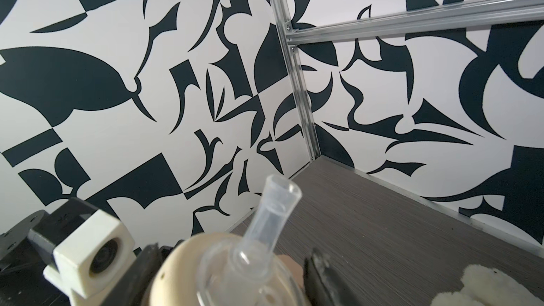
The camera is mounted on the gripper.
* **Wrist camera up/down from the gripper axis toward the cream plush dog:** down
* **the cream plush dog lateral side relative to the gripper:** right
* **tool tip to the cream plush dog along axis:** 11.4 centimetres
